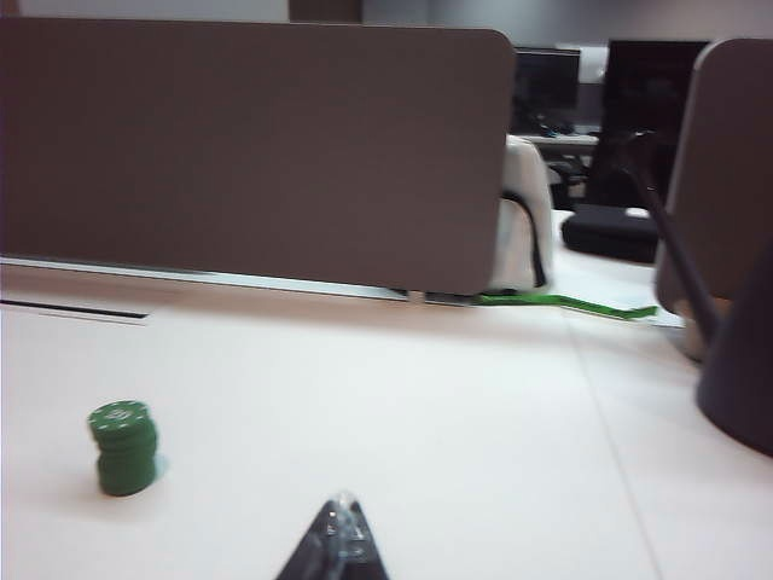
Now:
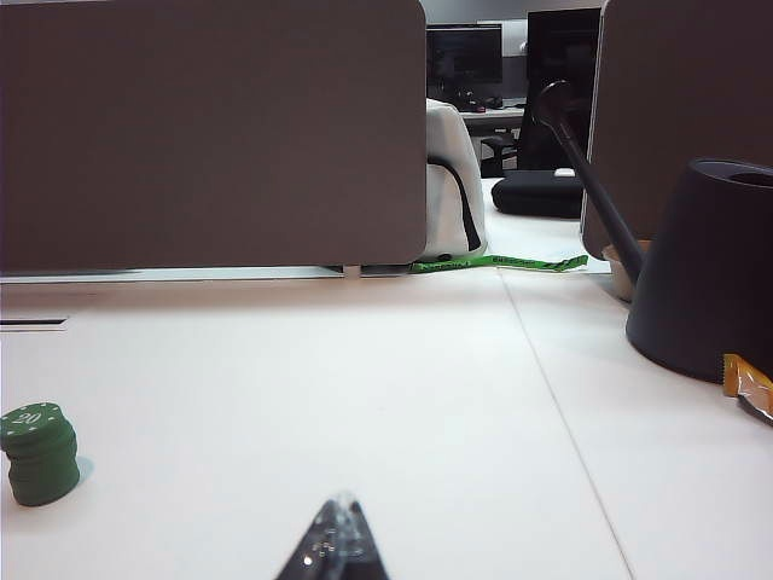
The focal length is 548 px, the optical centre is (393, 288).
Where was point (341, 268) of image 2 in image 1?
[405, 292]
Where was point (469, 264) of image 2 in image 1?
[533, 301]
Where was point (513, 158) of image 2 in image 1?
[581, 186]
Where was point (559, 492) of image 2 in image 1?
[617, 557]
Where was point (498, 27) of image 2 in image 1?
[577, 53]
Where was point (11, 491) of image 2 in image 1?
[97, 480]
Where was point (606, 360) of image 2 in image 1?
[672, 422]
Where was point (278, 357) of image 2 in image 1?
[342, 376]
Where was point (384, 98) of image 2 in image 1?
[469, 133]
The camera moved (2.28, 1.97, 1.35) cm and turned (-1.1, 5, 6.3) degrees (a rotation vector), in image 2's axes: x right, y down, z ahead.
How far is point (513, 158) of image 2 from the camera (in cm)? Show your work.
Same point in image 1: (581, 186)
Lens distortion: small
Corrected for the turn = (581, 186) rotated by (1.1, -5, -6.3) degrees = (517, 161)
Parallax in x = 517 - 513 = 4 px, too small to triangulate
Depth by eye ≈ 344.2 cm
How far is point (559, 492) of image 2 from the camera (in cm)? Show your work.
Same point in image 1: (617, 557)
Lens distortion: small
Corrected for the turn = (617, 557) rotated by (1.1, -5, -6.3) degrees = (587, 513)
Parallax in x = 587 - 559 = 28 px
Pixels from centre = 587 - 393 = 194 px
Depth = (focal length * move right - pixels from centre * move ahead) / parallax = (548 * 2.28 - 194 * 1.35) / 28 = (1249.44 - 261.9) / 28 = 987.54 / 28 = 35.3 cm
